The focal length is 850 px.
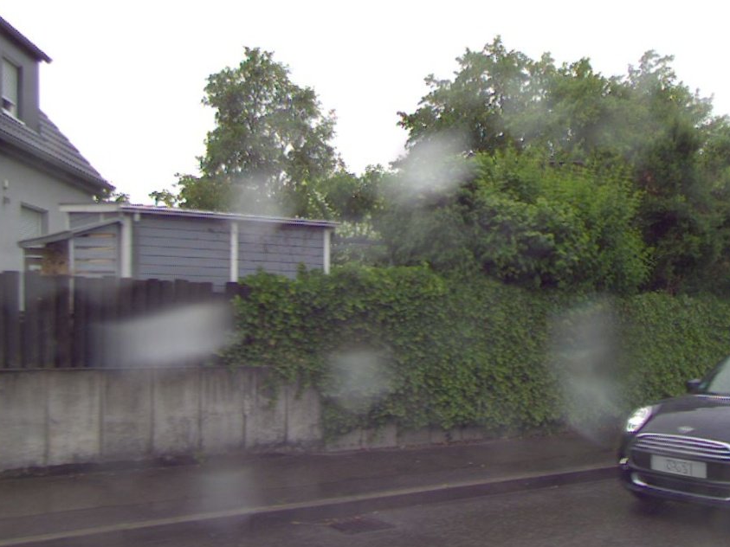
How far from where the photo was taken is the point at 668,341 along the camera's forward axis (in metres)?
12.8

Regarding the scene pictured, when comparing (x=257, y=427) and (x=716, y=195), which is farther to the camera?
(x=716, y=195)

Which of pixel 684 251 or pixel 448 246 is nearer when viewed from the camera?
pixel 448 246

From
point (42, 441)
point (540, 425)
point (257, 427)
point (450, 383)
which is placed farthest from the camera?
point (540, 425)

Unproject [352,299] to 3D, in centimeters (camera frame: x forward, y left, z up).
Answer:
(932, 14, -28)

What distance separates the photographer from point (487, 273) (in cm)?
1069

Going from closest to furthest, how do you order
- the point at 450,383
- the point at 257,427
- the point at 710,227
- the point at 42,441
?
the point at 42,441 < the point at 257,427 < the point at 450,383 < the point at 710,227

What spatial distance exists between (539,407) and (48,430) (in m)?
6.18

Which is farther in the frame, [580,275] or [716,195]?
[716,195]

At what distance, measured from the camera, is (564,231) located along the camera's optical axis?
11.3m

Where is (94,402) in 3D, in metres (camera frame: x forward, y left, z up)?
(7.86, 2.52, -1.15)

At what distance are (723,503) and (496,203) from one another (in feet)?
16.1

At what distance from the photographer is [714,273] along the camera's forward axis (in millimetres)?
13764

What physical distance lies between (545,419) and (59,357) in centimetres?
635

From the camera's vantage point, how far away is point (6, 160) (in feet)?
47.8

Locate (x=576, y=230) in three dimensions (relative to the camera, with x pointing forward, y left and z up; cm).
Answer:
(1097, -269, 51)

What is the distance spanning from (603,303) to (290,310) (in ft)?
16.5

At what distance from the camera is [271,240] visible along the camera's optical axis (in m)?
9.30

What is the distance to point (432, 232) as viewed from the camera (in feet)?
34.3

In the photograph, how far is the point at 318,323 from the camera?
30.5 feet

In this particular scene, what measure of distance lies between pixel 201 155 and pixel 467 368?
88.5 ft

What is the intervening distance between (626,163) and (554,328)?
3.54 metres

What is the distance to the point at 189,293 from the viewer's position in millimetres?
8608
